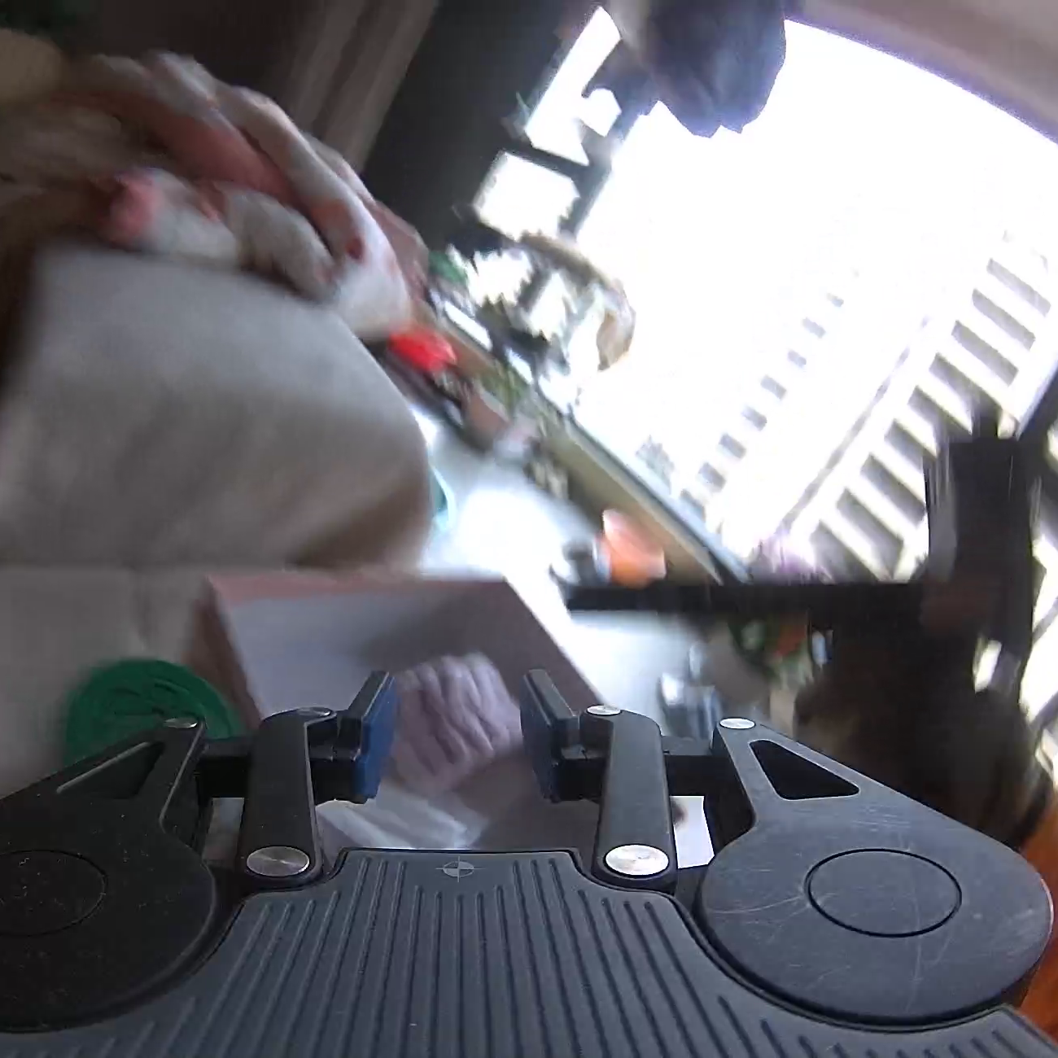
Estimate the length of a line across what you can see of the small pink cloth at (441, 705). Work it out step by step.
Physical span ≈ 6.3 cm
Opposite edges: (424, 664), (471, 774)
Span in pixels = √((471 − 424)² + (774 − 664)²) = 120 px
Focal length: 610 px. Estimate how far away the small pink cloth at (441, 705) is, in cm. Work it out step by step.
Depth = focal length × physical span ÷ span in pixels = 610 × 6.3 ÷ 120 = 32.0 cm
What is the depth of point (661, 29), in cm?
115.1
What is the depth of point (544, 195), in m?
2.492
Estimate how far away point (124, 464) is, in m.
0.275
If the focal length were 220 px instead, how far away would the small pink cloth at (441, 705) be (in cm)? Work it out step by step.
Depth = focal length × physical span ÷ span in pixels = 220 × 6.3 ÷ 120 = 11.6 cm
